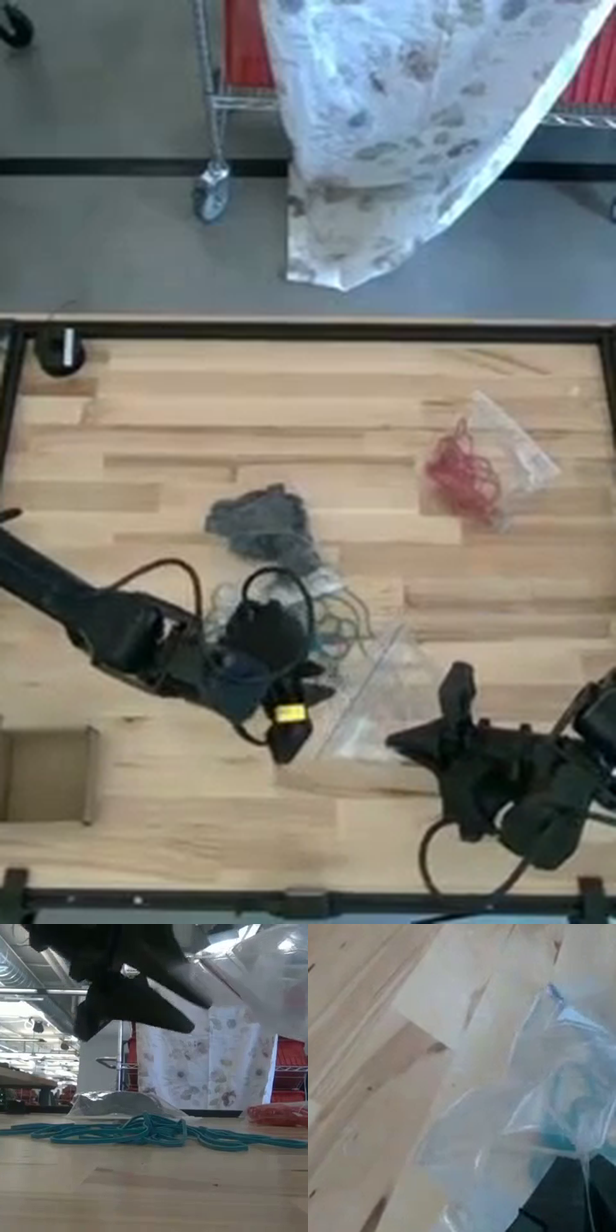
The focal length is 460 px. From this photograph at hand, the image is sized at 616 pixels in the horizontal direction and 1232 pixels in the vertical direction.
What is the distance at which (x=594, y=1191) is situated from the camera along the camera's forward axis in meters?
0.081

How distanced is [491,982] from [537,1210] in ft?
0.848

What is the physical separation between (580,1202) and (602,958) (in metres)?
0.394

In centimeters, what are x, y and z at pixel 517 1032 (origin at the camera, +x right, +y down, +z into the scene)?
(3.8, -3.1, 30.7)

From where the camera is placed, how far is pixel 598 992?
0.394 m

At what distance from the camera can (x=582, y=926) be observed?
0.435m

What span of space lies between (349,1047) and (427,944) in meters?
0.101

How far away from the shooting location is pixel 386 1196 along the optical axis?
0.206 metres

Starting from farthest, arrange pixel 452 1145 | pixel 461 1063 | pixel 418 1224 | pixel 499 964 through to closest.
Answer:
pixel 499 964 > pixel 461 1063 > pixel 452 1145 > pixel 418 1224

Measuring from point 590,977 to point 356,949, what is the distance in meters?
0.216

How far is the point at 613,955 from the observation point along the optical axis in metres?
0.445

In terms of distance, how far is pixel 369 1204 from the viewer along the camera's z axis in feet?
0.658

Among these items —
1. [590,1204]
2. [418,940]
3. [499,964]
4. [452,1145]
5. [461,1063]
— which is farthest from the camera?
[499,964]

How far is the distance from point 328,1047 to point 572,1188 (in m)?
0.170

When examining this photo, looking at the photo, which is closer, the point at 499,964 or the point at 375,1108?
the point at 375,1108

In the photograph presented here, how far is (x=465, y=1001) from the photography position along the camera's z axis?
29.4 cm

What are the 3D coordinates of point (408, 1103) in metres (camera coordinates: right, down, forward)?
(-0.025, 0.013, 0.235)

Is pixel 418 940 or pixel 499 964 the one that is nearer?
pixel 418 940

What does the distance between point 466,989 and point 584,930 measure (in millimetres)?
196

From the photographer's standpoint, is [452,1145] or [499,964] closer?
[452,1145]

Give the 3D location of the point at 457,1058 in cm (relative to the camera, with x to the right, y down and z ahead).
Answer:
(-0.2, -1.1, 26.7)

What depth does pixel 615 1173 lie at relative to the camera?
3.45 inches

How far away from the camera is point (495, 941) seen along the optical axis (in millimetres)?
343
